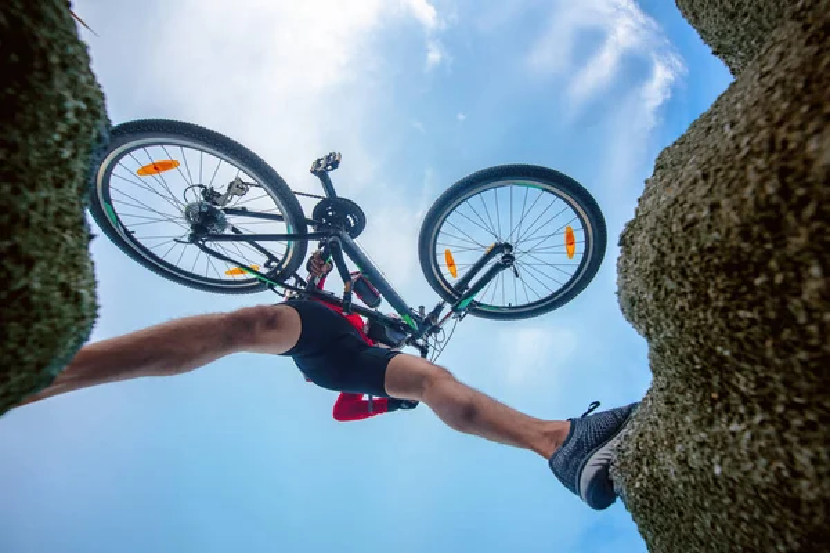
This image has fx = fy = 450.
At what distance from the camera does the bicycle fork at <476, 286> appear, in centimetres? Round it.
~177 cm

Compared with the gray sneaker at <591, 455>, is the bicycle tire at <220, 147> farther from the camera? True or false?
true

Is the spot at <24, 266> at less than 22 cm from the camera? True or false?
false

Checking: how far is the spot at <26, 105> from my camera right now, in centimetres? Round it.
~46 cm

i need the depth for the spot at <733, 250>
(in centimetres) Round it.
~50 cm

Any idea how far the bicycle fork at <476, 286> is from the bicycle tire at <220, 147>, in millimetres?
~1023 mm

